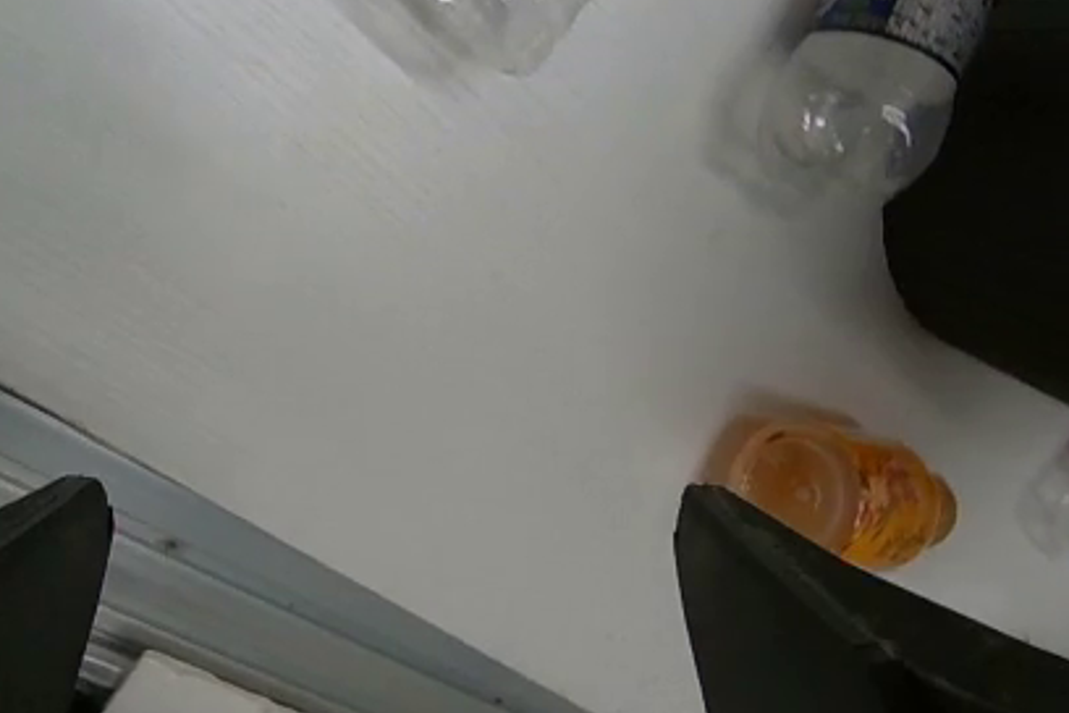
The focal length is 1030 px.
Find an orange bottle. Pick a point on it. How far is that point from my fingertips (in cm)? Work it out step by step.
Where the fingertips would meet: pixel (385, 503), depth ≈ 14.9 cm
Orange bottle: pixel (852, 494), depth ≈ 40.4 cm
Ahead = object depth − fingertip depth = 40.4 − 14.9 = 25.5 cm
Right of the fingertips ≈ 17.5 cm
Down from the fingertips ≈ 2.5 cm
Straight-line distance = √(ahead² + right² + down²) = √(25.5² + 17.5² + 2.5²) = 31.0 cm
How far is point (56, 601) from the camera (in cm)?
13.1
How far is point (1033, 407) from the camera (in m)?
0.525
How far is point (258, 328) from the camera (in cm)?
36.7
